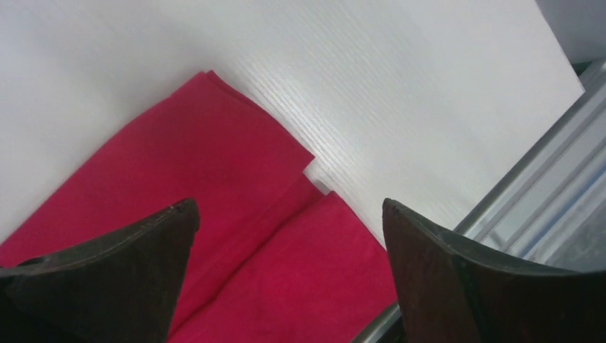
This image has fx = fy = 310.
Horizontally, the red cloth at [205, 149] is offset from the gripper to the left.
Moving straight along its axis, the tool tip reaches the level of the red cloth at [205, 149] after 5.4 centimetres.
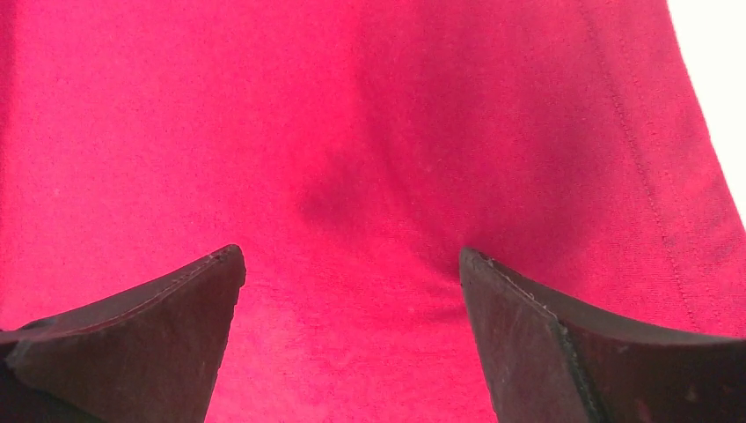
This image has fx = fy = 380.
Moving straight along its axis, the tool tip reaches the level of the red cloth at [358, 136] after 3.9 centimetres.
